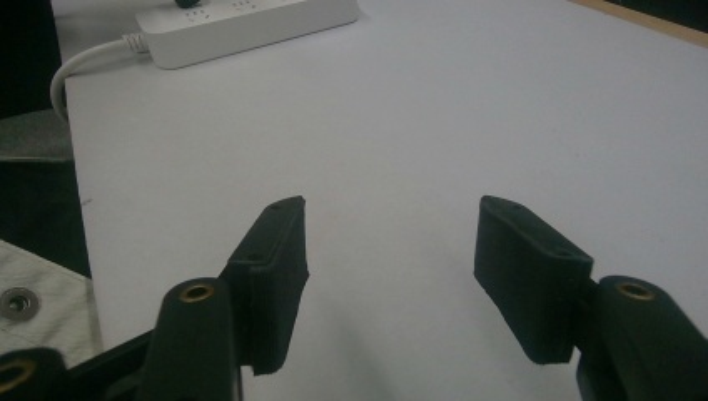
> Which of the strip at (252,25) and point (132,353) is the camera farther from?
The strip at (252,25).
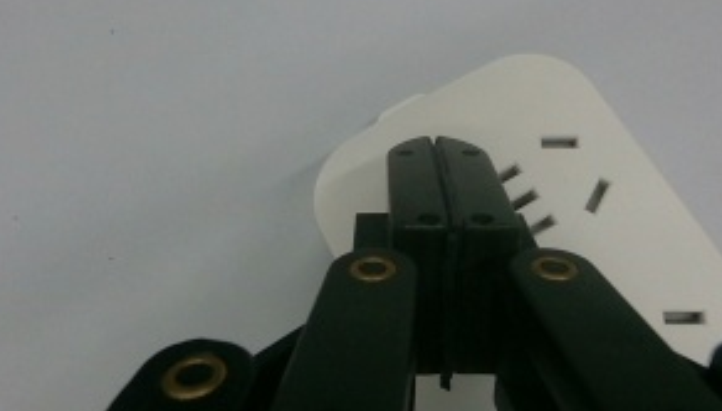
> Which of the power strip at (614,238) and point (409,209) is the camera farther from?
The power strip at (614,238).
